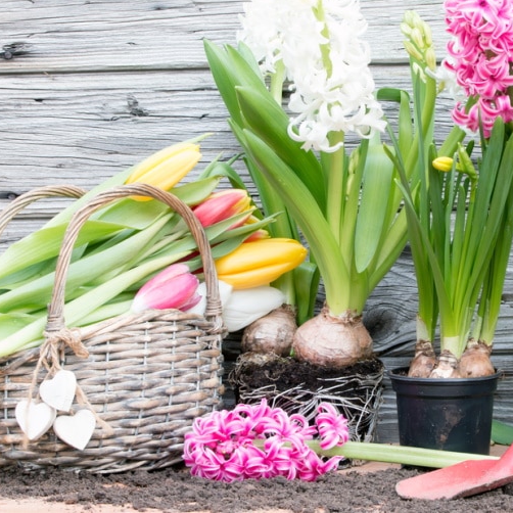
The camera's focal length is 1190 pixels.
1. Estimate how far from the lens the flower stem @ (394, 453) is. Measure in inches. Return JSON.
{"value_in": 45}
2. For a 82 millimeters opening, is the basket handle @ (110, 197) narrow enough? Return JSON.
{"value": false}
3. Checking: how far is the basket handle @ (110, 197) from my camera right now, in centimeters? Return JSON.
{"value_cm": 116}
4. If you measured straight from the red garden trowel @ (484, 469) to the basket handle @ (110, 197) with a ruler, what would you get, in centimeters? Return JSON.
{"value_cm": 44}
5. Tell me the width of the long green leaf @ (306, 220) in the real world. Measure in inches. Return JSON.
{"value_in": 1}
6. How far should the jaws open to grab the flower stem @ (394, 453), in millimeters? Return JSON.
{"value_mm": 14}
